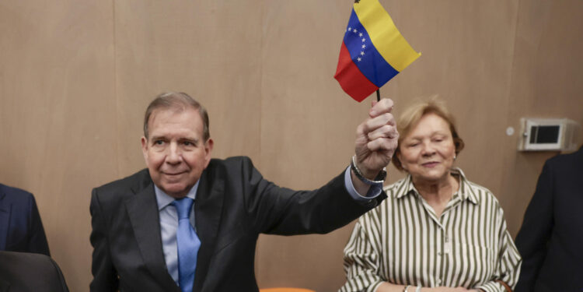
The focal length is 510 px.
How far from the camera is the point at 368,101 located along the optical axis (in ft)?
8.58

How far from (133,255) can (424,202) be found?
117cm

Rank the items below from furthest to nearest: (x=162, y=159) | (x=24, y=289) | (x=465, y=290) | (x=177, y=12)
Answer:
1. (x=177, y=12)
2. (x=465, y=290)
3. (x=162, y=159)
4. (x=24, y=289)

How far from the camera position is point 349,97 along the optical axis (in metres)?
2.61

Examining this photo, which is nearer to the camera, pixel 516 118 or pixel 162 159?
pixel 162 159

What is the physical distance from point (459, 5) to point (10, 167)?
237cm

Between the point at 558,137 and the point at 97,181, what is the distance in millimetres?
2463

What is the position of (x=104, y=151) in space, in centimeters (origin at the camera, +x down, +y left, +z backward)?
(3, 92, -251)

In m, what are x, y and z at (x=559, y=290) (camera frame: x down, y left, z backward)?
(0.63, -1.17, -2.24)

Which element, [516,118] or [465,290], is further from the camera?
[516,118]

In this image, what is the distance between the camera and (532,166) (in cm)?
286

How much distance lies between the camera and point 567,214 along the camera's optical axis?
2.20 m

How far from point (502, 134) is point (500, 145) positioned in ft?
0.20

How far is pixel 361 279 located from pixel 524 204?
132 centimetres

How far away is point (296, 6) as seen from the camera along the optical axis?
252 cm

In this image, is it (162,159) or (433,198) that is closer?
(162,159)

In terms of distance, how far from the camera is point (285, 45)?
254 centimetres

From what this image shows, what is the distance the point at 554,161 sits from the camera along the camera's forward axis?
229 cm

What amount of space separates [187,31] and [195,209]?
1.12 meters

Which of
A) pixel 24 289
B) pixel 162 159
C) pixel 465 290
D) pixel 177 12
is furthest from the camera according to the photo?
pixel 177 12

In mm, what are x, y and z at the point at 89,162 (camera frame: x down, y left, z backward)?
(80, 996, -2514)

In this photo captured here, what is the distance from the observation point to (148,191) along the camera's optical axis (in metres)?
1.66

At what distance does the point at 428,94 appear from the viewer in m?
2.69
